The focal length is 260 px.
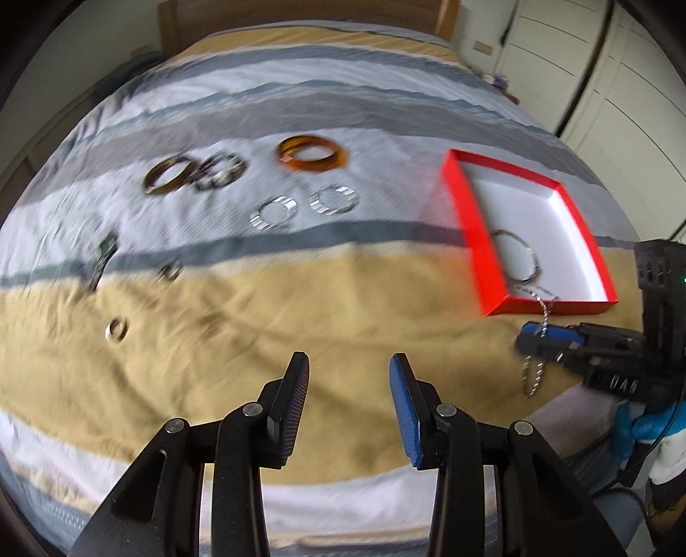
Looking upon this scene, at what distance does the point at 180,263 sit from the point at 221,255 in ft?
0.133

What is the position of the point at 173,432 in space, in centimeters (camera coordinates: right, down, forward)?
(-5.6, 4.5, 6.2)

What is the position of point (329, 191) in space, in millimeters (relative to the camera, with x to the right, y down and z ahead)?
(-19, -99, 247)

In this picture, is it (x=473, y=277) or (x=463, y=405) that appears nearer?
(x=463, y=405)

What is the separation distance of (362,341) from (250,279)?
9.7 cm

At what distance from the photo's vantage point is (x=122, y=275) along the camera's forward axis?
180mm

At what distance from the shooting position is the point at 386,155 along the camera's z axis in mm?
293

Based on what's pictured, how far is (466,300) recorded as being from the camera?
20.4 centimetres

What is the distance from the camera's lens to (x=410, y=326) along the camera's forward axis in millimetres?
184

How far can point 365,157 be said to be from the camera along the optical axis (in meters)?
0.286

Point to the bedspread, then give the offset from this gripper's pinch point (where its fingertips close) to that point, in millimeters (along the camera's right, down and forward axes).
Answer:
(240, 309), offset (-79, -22, 53)

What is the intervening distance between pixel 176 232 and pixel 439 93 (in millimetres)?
657

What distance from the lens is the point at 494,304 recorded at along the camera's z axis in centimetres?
19.0

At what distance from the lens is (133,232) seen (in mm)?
204

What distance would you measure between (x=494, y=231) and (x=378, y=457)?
0.251 m

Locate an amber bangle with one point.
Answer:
(312, 153)

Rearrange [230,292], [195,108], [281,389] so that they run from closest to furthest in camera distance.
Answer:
[281,389], [230,292], [195,108]

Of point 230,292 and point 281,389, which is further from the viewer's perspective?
point 230,292

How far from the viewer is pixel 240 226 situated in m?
0.217
